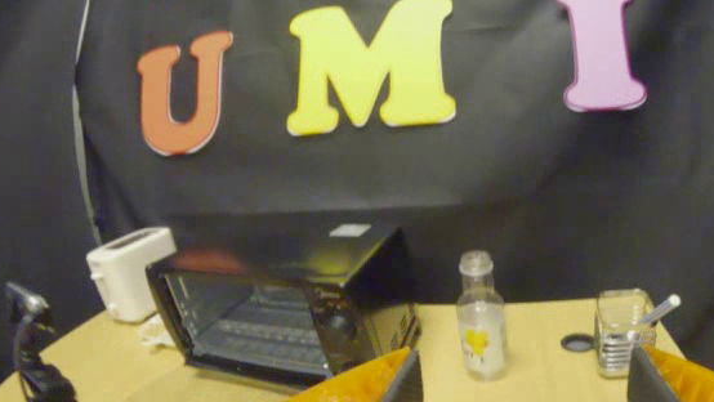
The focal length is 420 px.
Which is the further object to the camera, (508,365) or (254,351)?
(254,351)

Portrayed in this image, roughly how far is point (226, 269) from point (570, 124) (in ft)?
2.155

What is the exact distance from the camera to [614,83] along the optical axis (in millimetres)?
648

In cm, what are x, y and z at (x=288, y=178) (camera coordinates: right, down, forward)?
(-15.3, -5.3, 90.1)

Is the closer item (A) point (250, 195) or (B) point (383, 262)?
(B) point (383, 262)

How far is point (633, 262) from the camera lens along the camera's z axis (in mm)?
687

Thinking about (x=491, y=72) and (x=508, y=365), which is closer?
(x=508, y=365)

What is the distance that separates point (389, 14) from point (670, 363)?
0.850 metres

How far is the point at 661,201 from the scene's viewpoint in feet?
2.127

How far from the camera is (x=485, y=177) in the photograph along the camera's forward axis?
2.521 feet

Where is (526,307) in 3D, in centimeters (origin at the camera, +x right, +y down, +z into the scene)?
(29.2, 22.1, 67.6)

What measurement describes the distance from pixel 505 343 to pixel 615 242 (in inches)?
15.70

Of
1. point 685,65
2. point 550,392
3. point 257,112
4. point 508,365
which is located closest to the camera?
point 550,392

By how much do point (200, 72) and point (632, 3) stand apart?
0.971 meters

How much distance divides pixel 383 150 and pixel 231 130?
0.372 metres

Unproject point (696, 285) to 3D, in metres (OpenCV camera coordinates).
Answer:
(0.693, 0.218, 0.640)

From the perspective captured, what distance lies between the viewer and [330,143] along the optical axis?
86.0 centimetres

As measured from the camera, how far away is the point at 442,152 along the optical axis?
0.790m

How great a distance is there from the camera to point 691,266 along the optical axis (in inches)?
25.20

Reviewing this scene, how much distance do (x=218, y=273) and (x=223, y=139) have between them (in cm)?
49.9

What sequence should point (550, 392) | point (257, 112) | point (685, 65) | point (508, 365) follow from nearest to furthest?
point (550, 392)
point (508, 365)
point (685, 65)
point (257, 112)

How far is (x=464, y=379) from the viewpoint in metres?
0.508

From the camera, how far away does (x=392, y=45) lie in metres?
0.793
